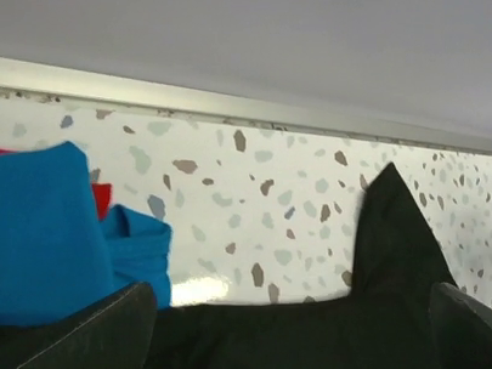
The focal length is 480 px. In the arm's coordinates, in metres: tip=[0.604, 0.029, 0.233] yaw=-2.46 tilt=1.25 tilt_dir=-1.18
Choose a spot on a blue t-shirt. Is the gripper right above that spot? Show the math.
Blue t-shirt: at (5, 233)
Where the gripper would land: (82, 325)
Error right in the picture ≈ -0.062 m
Error up in the picture ≈ 0.033 m
Picture right, in the arm's axes = (cos(yaw), sin(yaw)) = (cos(-2.46), sin(-2.46)) = (-0.777, -0.630)
Picture up, in the arm's axes = (-sin(yaw), cos(yaw)) = (0.630, -0.777)
Move = error right * picture right + error up * picture up = -0.062 * (-0.777, -0.630) + 0.033 * (0.630, -0.777) = (0.069, 0.013) m
Target = tip + move = (0.604, 0.029) + (0.069, 0.013) = (0.673, 0.042) m
Distance to move = sqrt(0.069^2 + 0.013^2) = 0.070 m
Lined up (within 0.02 m)? 0.070 >= 0.02, so no
